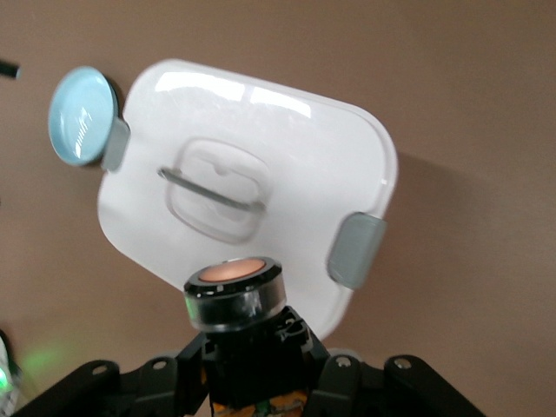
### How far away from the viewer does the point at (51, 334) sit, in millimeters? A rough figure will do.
687 millimetres.

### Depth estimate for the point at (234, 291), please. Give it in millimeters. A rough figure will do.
117 millimetres.

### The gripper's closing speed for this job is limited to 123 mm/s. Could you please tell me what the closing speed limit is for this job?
The closing speed limit for this job is 123 mm/s.

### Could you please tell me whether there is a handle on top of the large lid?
Yes, there is a grey handle on top of the lid.

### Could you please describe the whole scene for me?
A white, rounded rectangular container with a lid and grey side clips rests on a plain brown surface, with a small light blue round dish beside it. At the bottom, black gripper hardware reaches into view, with a round orange-tan pad in a black and silver holder. A green glow shows near the lower left corner.

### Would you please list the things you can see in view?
I can see a white lidded container with grey clips, a light blue round dish, black gripper hardware with a round orange-tan pad, and a green light at the lower left.

